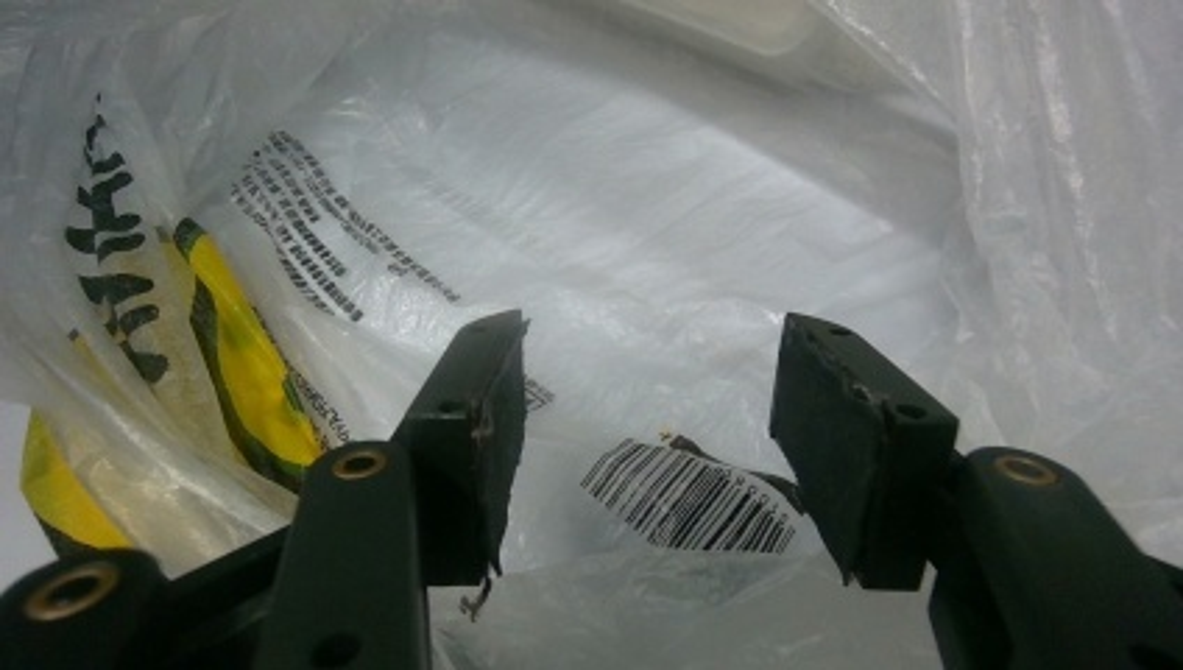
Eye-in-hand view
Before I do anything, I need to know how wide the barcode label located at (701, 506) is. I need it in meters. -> roughly 0.017 meters
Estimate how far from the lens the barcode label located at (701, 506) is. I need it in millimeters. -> Roughly 114 millimeters from the viewpoint.
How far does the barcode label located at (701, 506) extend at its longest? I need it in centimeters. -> Around 4.0 centimeters, longest side.
